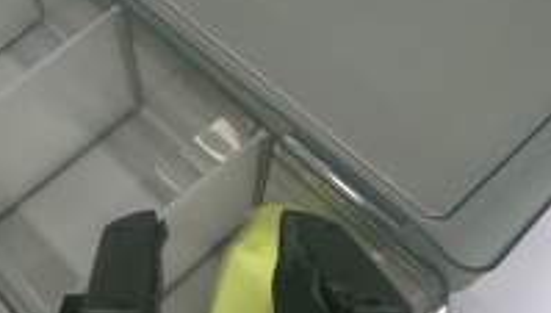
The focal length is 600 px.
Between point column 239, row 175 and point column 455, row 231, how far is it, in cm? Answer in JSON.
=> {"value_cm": 5.7}
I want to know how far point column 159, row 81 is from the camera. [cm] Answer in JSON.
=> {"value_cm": 17.2}
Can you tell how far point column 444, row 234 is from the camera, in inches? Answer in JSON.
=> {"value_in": 6.1}
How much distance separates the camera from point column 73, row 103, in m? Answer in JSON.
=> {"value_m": 0.152}
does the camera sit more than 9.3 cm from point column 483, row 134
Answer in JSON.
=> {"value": true}
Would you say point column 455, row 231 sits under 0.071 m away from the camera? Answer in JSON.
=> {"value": false}
